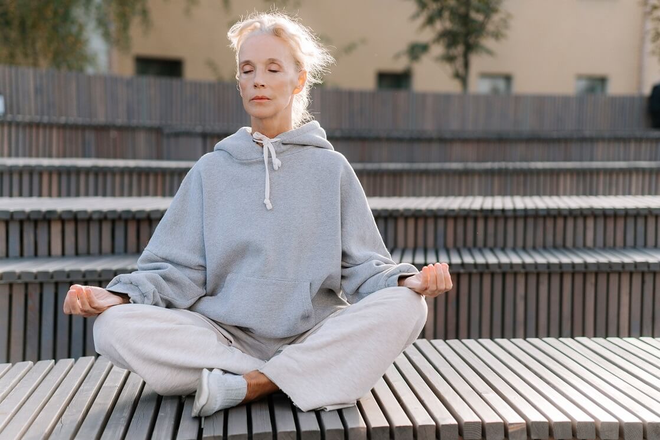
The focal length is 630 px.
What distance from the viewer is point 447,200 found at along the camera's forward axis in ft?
13.5

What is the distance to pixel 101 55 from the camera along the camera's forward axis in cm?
1041

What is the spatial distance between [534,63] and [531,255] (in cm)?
1046

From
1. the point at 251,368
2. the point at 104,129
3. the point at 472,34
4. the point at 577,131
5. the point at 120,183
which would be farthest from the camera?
the point at 472,34

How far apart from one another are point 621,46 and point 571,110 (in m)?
6.26

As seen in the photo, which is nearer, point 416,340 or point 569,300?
point 416,340

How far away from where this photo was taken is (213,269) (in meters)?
2.06

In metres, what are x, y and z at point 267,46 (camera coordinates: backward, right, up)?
(-2.01, -0.20, 0.56)

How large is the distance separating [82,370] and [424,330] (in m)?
1.75

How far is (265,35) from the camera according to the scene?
2.02 metres

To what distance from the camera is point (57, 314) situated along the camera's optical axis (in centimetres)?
293

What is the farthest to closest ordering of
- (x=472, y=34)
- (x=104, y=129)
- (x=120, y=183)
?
(x=472, y=34) → (x=104, y=129) → (x=120, y=183)

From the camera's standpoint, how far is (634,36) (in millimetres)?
12969

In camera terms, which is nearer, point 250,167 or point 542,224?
point 250,167

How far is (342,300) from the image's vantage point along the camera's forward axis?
7.06 feet

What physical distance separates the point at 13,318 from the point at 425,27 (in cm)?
944

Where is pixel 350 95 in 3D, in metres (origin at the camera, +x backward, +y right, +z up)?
(-7.27, 0.24, 1.45)

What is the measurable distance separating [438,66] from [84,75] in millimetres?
7807

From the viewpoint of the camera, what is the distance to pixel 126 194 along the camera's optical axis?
477 centimetres

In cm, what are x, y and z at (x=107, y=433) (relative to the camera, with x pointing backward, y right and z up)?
(-166, -59, -57)

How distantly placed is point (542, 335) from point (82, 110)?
5.18m

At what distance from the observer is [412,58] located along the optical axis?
11.2m

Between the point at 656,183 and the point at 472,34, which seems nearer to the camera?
the point at 656,183
